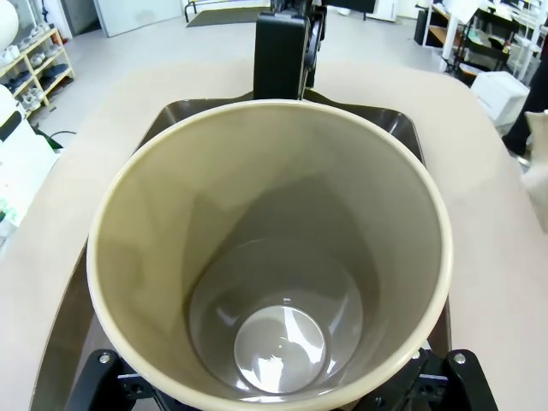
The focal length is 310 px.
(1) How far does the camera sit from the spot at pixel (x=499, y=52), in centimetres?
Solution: Maybe 161.5 cm.
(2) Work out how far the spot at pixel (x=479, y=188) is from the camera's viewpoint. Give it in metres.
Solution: Approximately 0.273 m.
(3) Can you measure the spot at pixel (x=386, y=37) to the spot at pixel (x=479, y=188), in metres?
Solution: It's about 2.959 m.
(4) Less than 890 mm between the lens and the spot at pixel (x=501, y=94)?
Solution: Nope
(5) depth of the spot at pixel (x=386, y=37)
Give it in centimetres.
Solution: Close to 255.5 cm.
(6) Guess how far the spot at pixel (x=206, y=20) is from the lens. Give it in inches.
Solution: Roughly 116.9 in.
